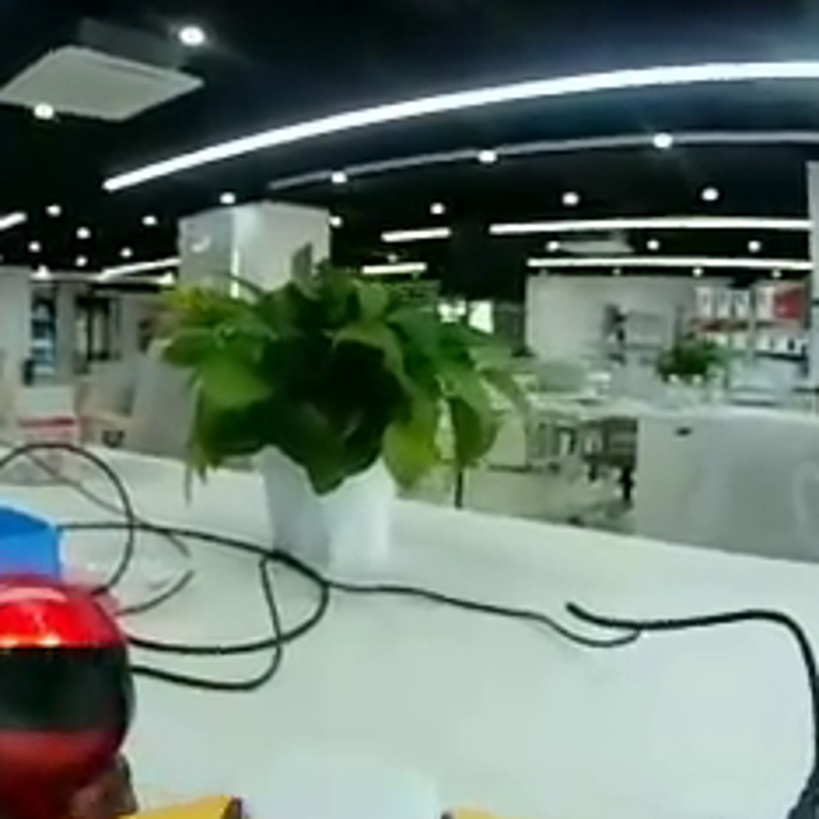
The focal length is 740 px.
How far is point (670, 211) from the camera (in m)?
4.762
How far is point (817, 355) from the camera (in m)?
4.278
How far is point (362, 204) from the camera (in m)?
5.209
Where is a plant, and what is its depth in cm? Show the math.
Pixel: (337, 369)
Opposite edges: (198, 403), (485, 338)
Size in pixels = sqrt((485 - 198)**2 + (403 - 338)**2) = 294 px
Real size ~ 28.4 cm
Distance from the camera = focal length * real size / size in pixels = 740 * 28.4 / 294 = 71.5 cm
